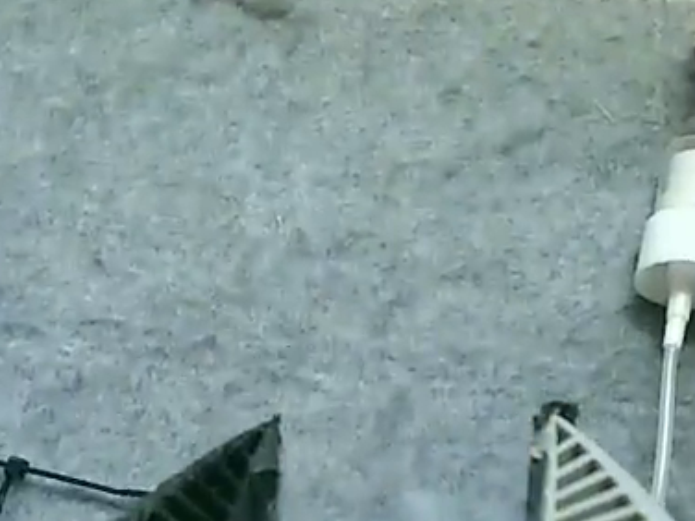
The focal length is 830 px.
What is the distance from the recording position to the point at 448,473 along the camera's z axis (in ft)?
0.650

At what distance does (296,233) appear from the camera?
229mm

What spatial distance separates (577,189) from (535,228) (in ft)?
0.056

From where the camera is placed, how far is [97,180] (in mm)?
239

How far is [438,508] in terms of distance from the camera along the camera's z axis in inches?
7.65

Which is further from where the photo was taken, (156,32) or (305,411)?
(156,32)

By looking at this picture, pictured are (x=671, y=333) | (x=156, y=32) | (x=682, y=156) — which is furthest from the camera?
(x=156, y=32)

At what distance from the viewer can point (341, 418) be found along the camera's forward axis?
0.205 meters

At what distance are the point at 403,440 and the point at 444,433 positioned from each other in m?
0.010

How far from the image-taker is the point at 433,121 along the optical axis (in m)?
0.245

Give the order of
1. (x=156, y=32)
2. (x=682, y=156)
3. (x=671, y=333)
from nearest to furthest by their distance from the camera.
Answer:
(x=671, y=333)
(x=682, y=156)
(x=156, y=32)

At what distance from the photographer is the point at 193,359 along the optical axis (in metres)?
0.213

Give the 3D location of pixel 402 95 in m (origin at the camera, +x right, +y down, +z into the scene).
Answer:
(0.016, -0.048, 0.249)

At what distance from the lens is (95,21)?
0.872ft

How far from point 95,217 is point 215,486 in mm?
136

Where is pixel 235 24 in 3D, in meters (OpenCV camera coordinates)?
(-0.035, -0.073, 0.263)

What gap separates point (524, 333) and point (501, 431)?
27 millimetres

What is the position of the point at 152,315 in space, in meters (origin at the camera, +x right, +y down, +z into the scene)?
(-0.052, 0.014, 0.219)

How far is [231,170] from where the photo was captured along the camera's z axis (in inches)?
9.42

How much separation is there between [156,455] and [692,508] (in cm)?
12.7

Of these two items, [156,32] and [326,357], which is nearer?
[326,357]

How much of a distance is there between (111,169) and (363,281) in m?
0.081
